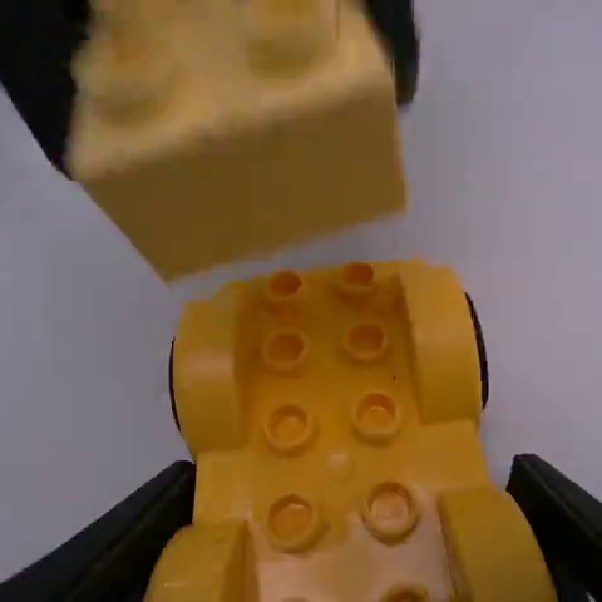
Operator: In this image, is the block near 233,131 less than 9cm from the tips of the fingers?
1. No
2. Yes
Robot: 2
